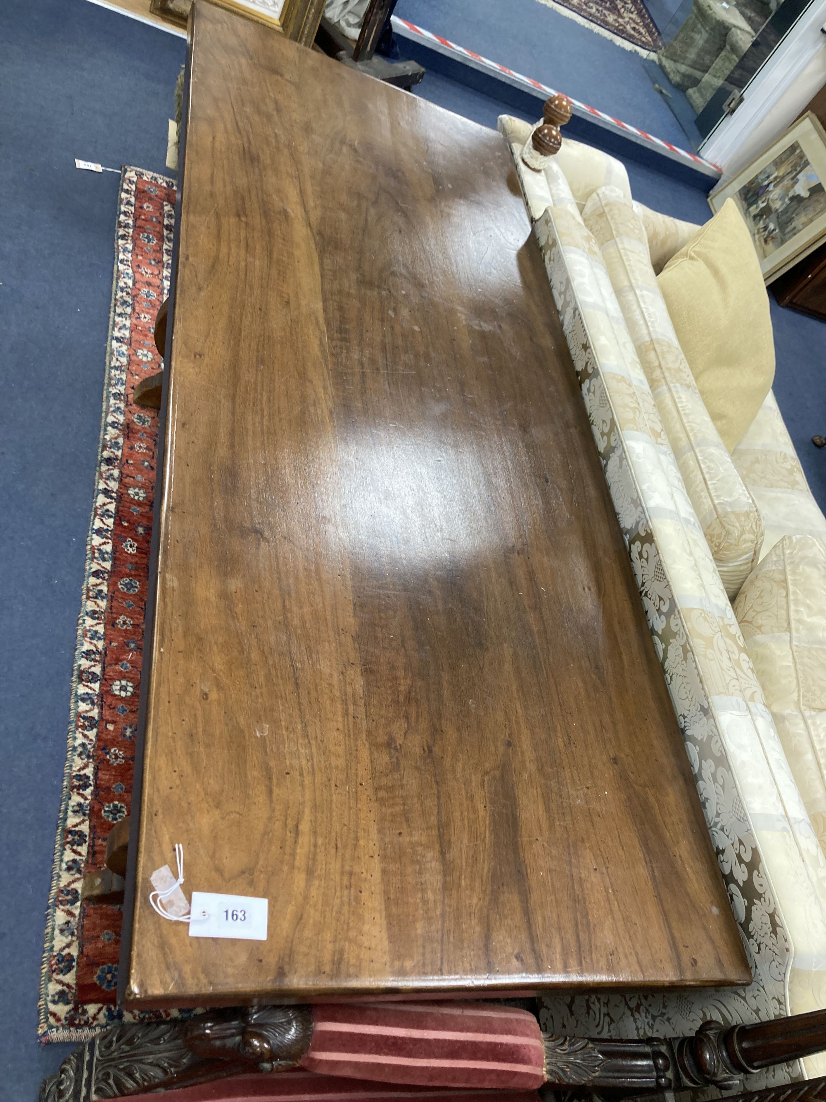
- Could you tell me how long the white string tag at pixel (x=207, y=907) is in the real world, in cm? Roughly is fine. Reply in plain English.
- The longest measurement of the white string tag at pixel (x=207, y=907) is around 13 centimetres.
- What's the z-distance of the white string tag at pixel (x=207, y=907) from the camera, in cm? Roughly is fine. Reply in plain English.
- The white string tag at pixel (x=207, y=907) has a depth from the camera of 108 centimetres.
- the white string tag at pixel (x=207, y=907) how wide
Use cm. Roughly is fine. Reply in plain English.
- To grasp the white string tag at pixel (x=207, y=907), the gripper must open about 5 centimetres.
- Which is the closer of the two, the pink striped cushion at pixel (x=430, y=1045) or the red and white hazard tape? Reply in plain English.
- Of the pink striped cushion at pixel (x=430, y=1045) and the red and white hazard tape, the lower depth value goes to the pink striped cushion.
